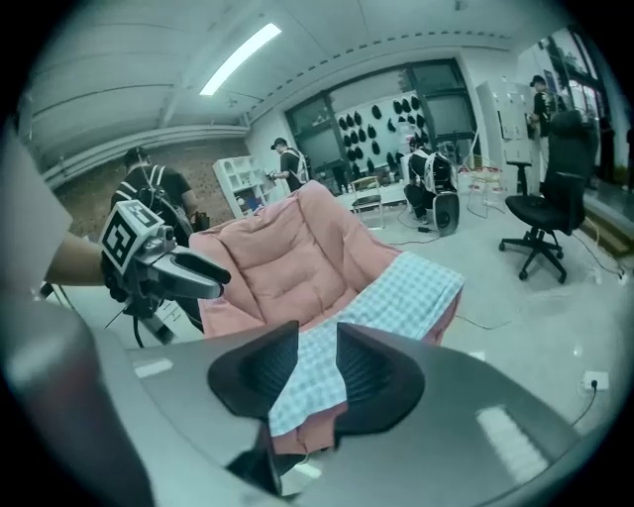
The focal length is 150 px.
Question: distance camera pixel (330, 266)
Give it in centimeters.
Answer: 62.4 centimeters

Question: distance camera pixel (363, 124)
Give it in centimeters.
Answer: 234.1 centimeters

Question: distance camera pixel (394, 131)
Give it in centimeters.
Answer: 220.2 centimeters

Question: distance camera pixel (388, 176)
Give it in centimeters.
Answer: 255.6 centimeters

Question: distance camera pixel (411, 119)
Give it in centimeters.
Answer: 194.7 centimeters

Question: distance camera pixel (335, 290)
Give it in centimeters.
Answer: 59.2 centimeters

